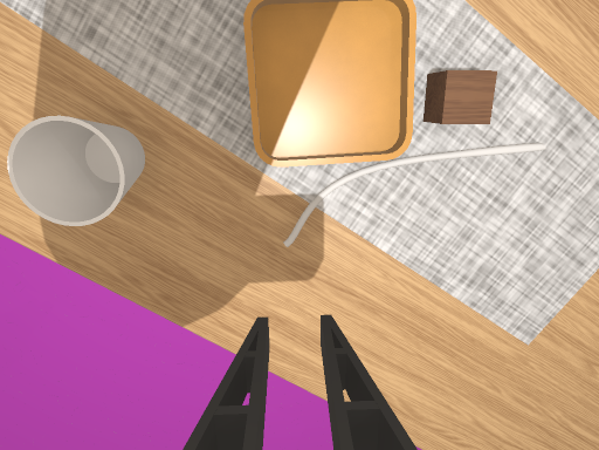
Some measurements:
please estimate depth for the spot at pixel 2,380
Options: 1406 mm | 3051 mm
1406 mm
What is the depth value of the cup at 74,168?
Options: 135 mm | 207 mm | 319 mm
319 mm
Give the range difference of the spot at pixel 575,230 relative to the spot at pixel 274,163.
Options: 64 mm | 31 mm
64 mm
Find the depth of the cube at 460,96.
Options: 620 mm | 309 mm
309 mm
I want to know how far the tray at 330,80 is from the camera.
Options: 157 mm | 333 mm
333 mm
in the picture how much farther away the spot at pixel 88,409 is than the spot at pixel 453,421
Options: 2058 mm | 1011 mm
1011 mm
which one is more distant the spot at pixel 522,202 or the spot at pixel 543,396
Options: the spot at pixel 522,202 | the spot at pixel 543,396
the spot at pixel 543,396
